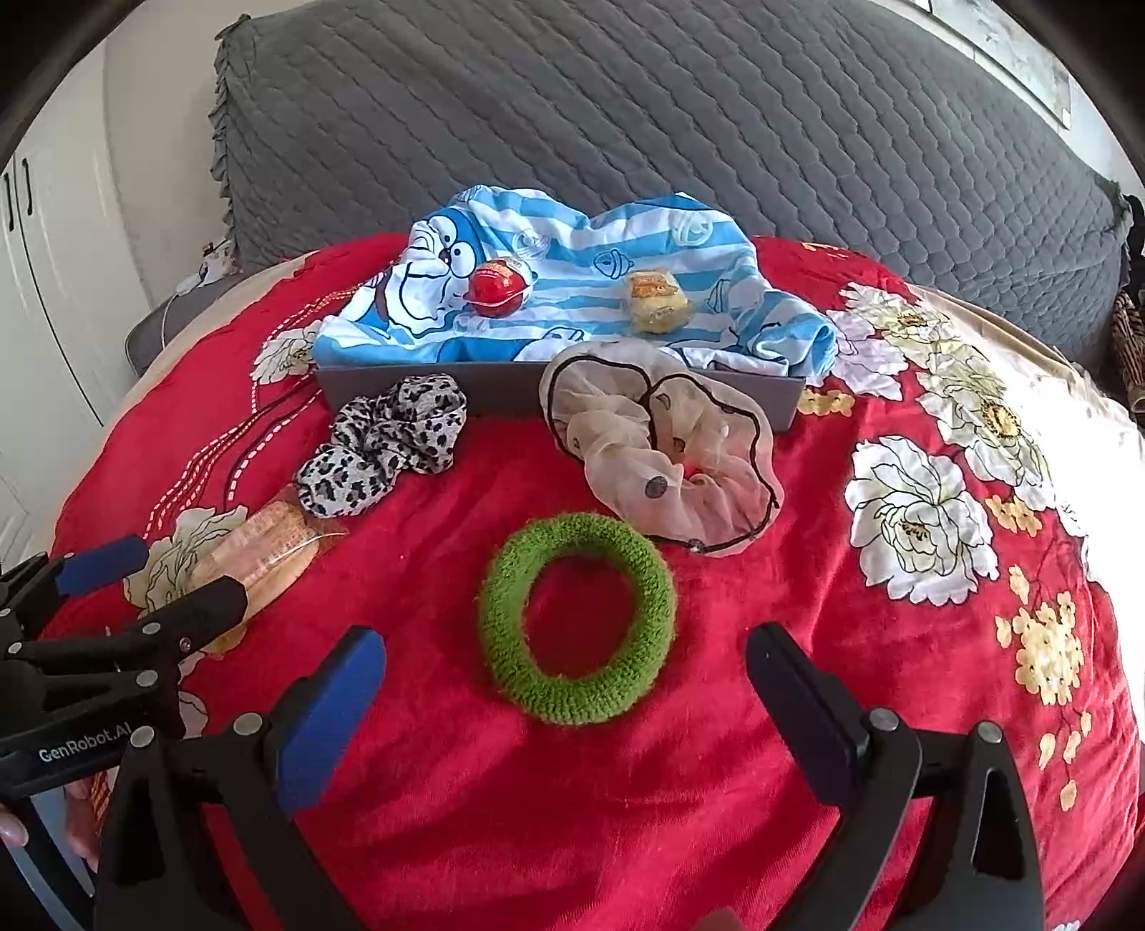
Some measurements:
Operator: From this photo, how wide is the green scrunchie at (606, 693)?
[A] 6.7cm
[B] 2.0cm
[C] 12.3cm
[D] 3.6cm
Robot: A
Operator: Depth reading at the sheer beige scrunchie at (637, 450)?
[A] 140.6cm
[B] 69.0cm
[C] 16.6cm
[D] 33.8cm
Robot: C
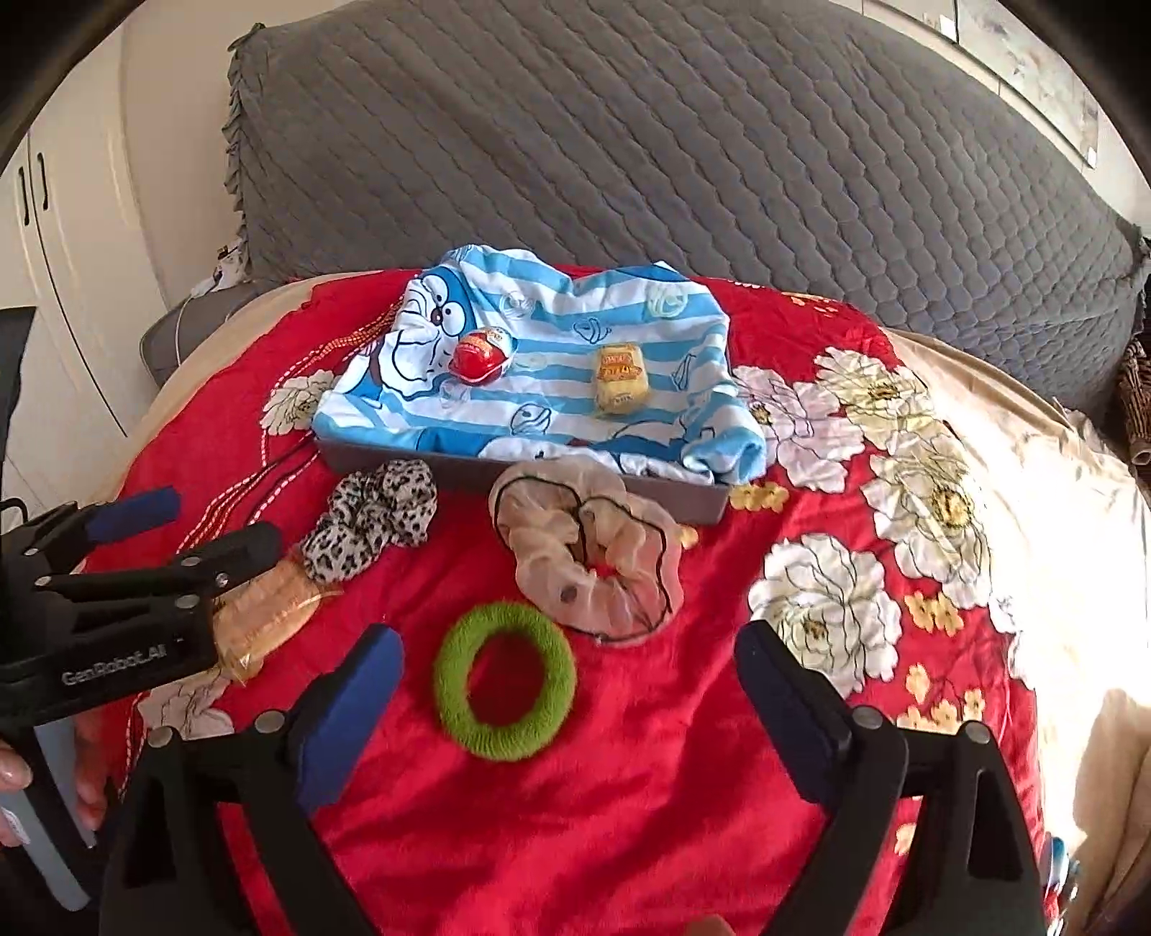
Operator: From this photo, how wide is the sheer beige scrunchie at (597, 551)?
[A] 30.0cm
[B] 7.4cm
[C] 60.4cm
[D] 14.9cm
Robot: B
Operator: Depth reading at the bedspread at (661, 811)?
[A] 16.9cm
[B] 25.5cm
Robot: A
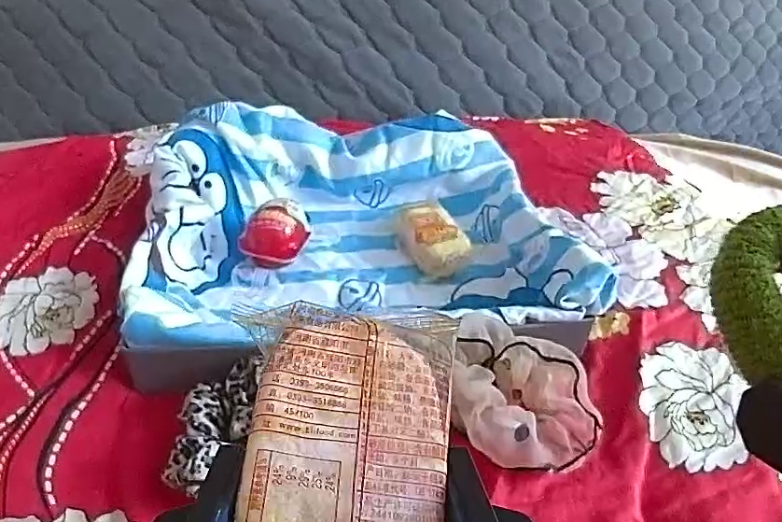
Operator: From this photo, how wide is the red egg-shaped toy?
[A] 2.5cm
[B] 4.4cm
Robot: B
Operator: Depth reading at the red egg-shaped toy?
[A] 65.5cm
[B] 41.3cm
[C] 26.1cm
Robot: B
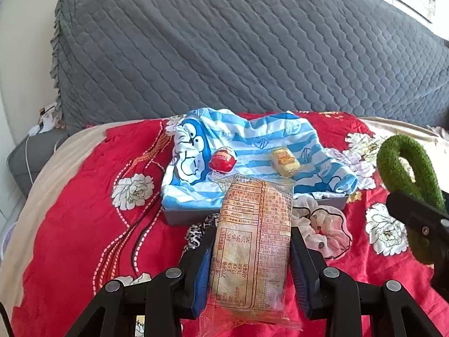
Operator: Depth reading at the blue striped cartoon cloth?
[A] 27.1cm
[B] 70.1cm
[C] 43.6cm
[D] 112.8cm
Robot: C
